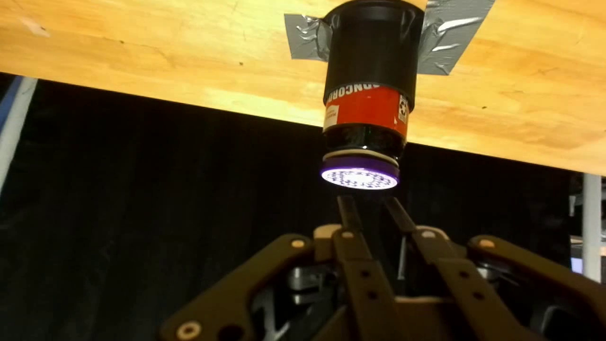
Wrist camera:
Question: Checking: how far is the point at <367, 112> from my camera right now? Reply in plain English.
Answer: The picture puts the point at <367, 112> at a depth of 27.0 centimetres.

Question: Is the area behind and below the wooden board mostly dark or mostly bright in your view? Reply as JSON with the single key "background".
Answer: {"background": "dark"}

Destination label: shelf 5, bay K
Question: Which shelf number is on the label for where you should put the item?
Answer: Shelf 5

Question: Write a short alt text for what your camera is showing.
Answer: A gripper points up at a purple-capped bottle hanging upside down from a black holder taped to a wooden board.

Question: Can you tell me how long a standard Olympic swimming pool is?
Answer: 50 metres

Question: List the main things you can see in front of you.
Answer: wooden board, silver tape, black holder, bottle, gripper

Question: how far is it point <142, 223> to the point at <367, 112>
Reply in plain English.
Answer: distance from point <142, 223> to the point at <367, 112> is roughly 66.6 centimetres

